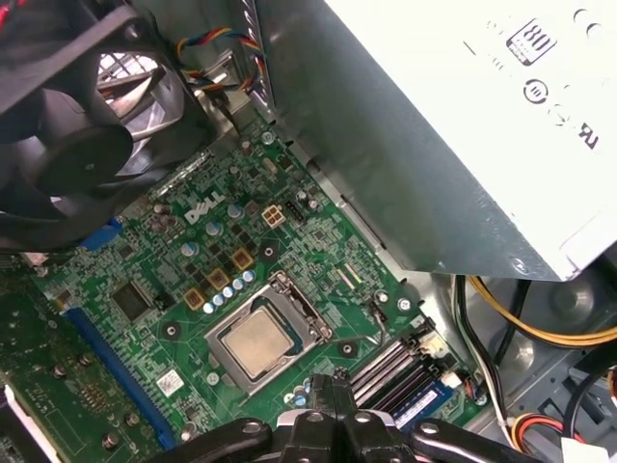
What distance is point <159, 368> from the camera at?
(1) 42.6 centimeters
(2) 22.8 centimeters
2
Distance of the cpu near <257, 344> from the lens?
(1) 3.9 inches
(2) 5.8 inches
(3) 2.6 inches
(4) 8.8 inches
4
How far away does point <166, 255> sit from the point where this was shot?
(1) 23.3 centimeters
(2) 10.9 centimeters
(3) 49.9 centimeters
1
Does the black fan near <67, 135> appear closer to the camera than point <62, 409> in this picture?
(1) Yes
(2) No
1
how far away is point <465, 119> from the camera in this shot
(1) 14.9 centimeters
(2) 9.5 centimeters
2
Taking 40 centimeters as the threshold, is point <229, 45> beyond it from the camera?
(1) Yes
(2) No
2
